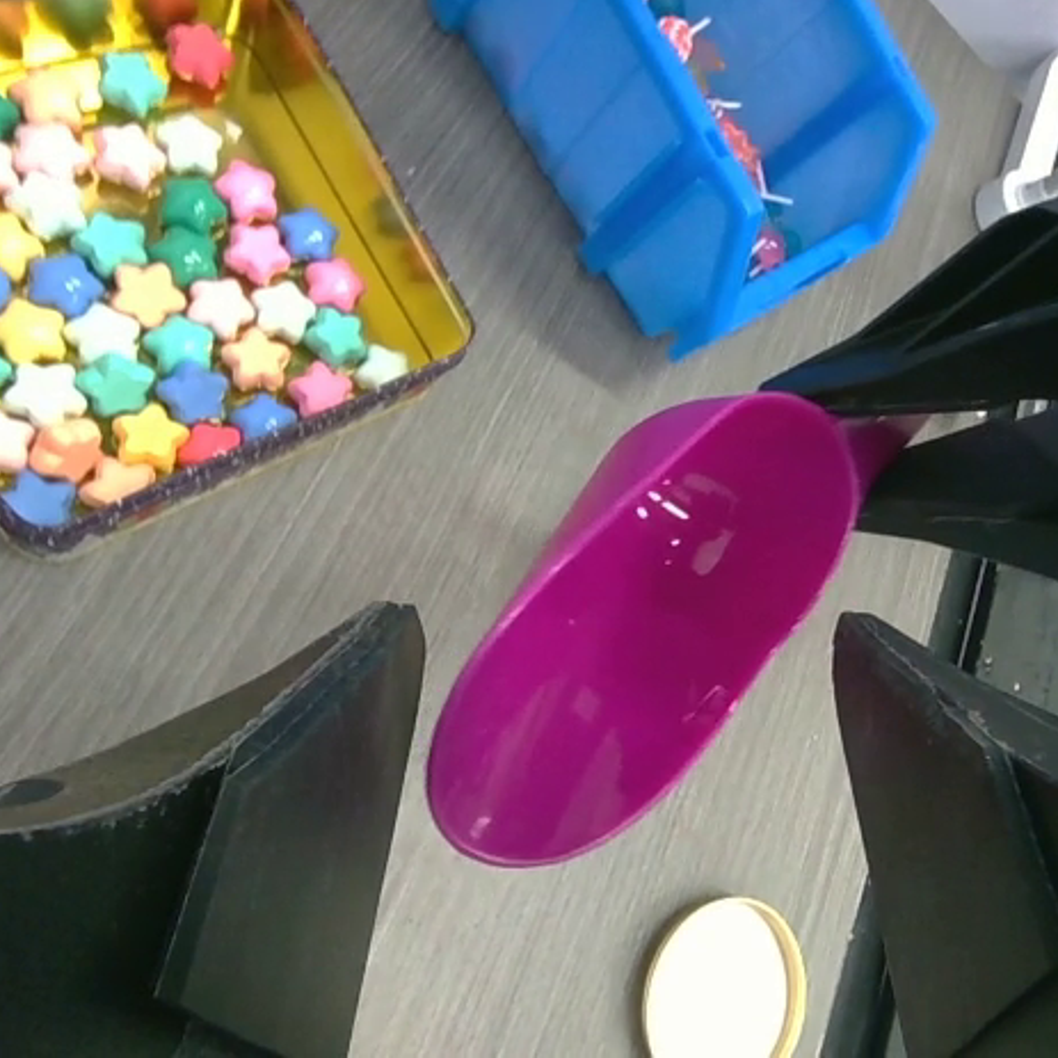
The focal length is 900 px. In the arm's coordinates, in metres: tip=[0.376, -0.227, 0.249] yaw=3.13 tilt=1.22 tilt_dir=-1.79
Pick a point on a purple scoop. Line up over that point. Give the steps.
Purple scoop: pixel (700, 542)
Spot straight below the gripper: (550, 646)
Error right in the image ~ 0.040 m
Error up in the image ~ 0.027 m
Image right, in the arm's axes = (cos(yaw), sin(yaw)) = (cos(3.13), sin(3.13)) = (-1.000, 0.012)
Image up, in the arm's axes = (-sin(yaw), cos(yaw)) = (-0.012, -1.000)
Move = error right * image right + error up * image up = 0.040 * (-1.000, 0.012) + 0.027 * (-0.012, -1.000) = (-0.040, -0.027) m
Target = tip + move = (0.376, -0.227) + (-0.040, -0.027) = (0.336, -0.254) m
Length of the move = sqrt((-0.040)**2 + (-0.027)**2) = 0.048 m
Lined up before moving (within 0.02 m)? 0.048 >= 0.02, so no
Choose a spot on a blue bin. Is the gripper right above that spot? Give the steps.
Blue bin: pixel (613, 119)
Spot straight below the gripper: (550, 646)
Error right in the image ~ 0.079 m
Error up in the image ~ 0.249 m
Image right, in the arm's axes = (cos(yaw), sin(yaw)) = (cos(3.13), sin(3.13)) = (-1.000, 0.012)
Image up, in the arm's axes = (-sin(yaw), cos(yaw)) = (-0.012, -1.000)
Move = error right * image right + error up * image up = 0.079 * (-1.000, 0.012) + 0.249 * (-0.012, -1.000) = (-0.082, -0.248) m
Target = tip + move = (0.376, -0.227) + (-0.082, -0.248) = (0.294, -0.475) m
Length of the move = sqrt((-0.082)**2 + (-0.248)**2) = 0.261 m
Lined up (within 0.02 m)? 0.261 >= 0.02, so no
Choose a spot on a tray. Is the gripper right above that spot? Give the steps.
Tray: pixel (10, 28)
Spot straight below the gripper: (550, 646)
Error right in the image ~ -0.138 m
Error up in the image ~ 0.223 m
Image right, in the arm's axes = (cos(yaw), sin(yaw)) = (cos(3.13), sin(3.13)) = (-1.000, 0.012)
Image up, in the arm's axes = (-sin(yaw), cos(yaw)) = (-0.012, -1.000)
Move = error right * image right + error up * image up = -0.138 * (-1.000, 0.012) + 0.223 * (-0.012, -1.000) = (0.135, -0.225) m
Target = tip + move = (0.376, -0.227) + (0.135, -0.225) = (0.511, -0.452) m
Length of the move = sqrt(0.135**2 + (-0.225)**2) = 0.262 m
Lined up (within 0.02 m)? 0.262 >= 0.02, so no
